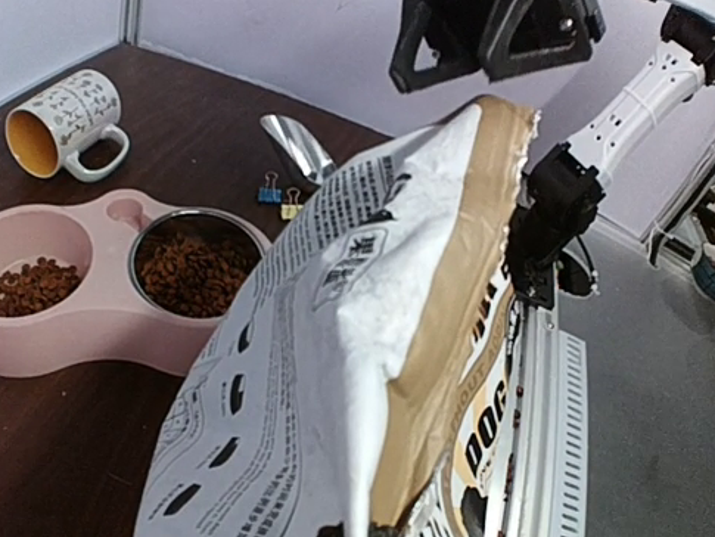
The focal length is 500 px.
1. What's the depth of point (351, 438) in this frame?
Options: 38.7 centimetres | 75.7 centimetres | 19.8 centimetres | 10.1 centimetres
10.1 centimetres
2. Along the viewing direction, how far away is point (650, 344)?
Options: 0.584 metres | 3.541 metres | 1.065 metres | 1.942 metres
0.584 metres
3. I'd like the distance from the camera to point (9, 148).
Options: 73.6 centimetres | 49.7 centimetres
49.7 centimetres
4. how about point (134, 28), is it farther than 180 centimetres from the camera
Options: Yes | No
No
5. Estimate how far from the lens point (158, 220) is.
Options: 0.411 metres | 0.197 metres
0.411 metres
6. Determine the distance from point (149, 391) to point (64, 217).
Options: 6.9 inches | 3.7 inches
6.9 inches
